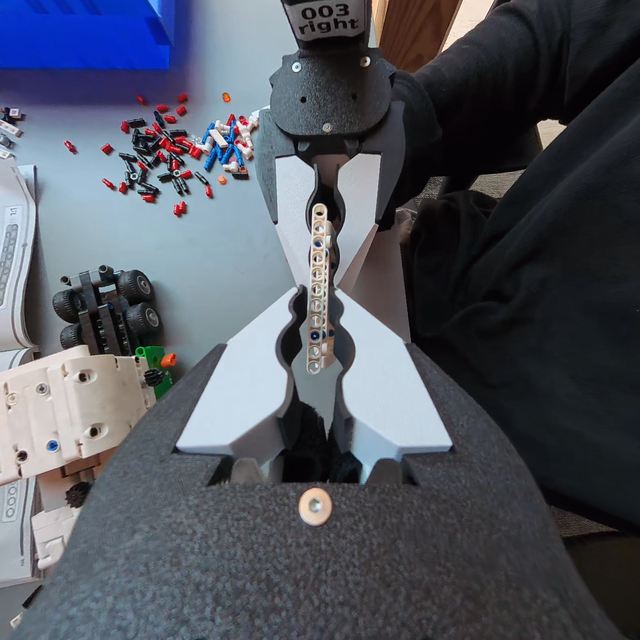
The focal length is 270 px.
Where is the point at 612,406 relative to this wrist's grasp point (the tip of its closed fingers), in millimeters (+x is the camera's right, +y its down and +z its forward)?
(216, 78, 45)

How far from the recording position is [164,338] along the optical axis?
0.836ft

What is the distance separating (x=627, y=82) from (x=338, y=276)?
0.277 meters

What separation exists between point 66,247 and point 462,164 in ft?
1.493

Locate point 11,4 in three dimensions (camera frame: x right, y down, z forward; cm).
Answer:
(-26.7, -27.3, 23.2)

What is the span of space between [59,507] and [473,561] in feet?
0.768

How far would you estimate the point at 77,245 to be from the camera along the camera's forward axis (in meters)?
0.265

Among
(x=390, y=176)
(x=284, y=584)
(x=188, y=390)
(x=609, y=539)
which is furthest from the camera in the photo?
(x=609, y=539)

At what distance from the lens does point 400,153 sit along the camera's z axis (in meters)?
0.156

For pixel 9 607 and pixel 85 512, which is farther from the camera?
pixel 9 607

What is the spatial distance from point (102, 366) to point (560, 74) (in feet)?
1.561

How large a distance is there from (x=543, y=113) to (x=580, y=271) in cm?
21.1

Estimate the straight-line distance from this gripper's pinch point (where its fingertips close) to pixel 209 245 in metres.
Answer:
0.173

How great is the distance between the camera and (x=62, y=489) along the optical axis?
166 millimetres

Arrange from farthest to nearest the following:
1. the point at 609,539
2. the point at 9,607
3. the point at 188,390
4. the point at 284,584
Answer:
1. the point at 609,539
2. the point at 9,607
3. the point at 188,390
4. the point at 284,584

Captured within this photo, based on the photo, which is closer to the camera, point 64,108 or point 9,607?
point 9,607

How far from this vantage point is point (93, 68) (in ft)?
0.962

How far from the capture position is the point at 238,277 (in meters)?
0.266

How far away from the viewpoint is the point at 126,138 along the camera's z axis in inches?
11.15

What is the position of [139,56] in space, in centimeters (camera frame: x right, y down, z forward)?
(-18.9, -27.6, 28.1)

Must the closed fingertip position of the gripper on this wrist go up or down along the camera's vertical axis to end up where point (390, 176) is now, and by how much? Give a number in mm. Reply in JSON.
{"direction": "up", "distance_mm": 69}

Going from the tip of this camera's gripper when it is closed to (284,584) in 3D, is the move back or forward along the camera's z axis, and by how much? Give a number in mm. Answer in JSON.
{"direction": "back", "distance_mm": 112}

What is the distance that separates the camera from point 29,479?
0.229 meters

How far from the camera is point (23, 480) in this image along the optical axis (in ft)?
0.751

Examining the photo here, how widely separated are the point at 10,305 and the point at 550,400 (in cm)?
48.2

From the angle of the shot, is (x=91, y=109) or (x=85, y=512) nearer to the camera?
(x=85, y=512)

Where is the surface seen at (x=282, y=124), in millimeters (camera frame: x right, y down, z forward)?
(-22, -118, 161)
